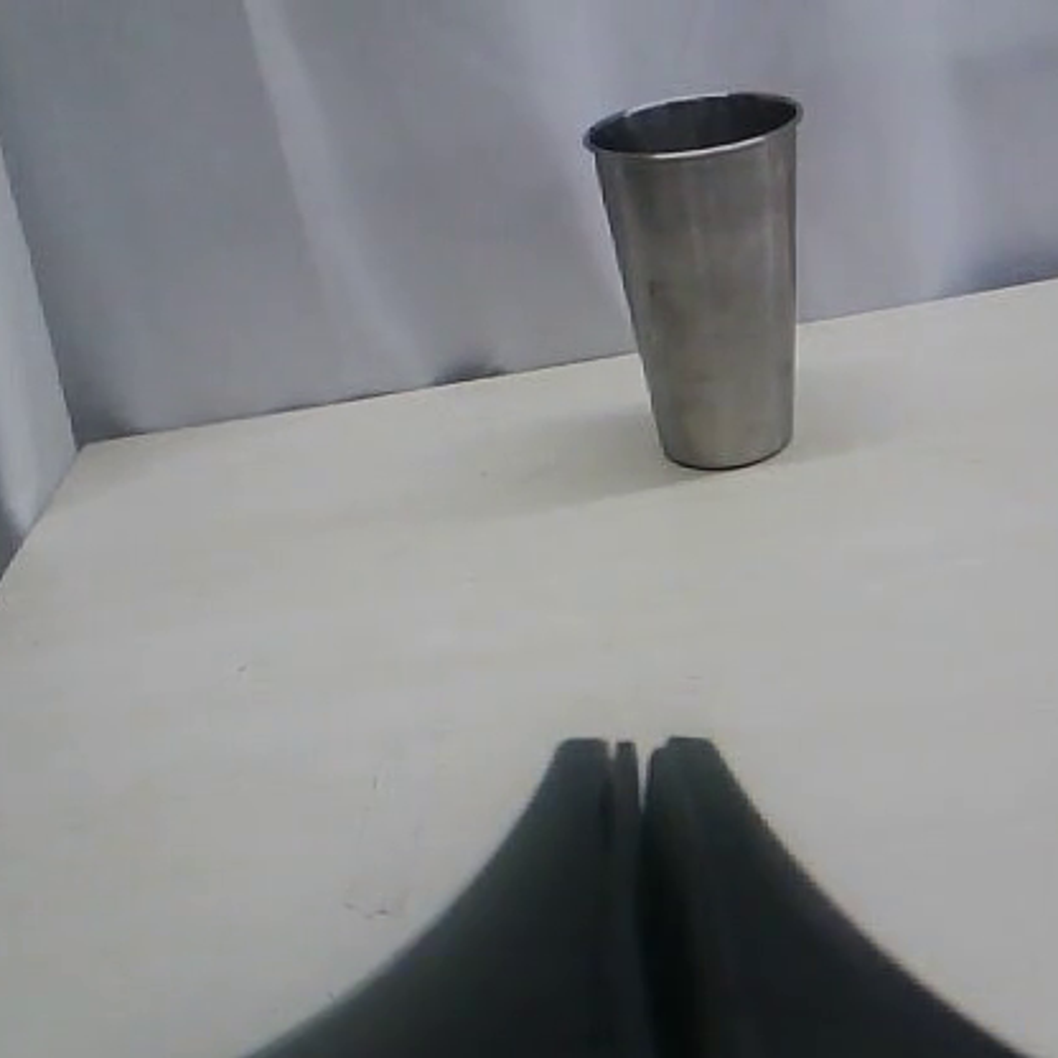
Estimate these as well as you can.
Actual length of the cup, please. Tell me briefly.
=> Roughly 16.2 centimetres at its longest.
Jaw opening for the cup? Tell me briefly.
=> Best guess: 7.3 centimetres.
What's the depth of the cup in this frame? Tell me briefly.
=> 50.5 centimetres.
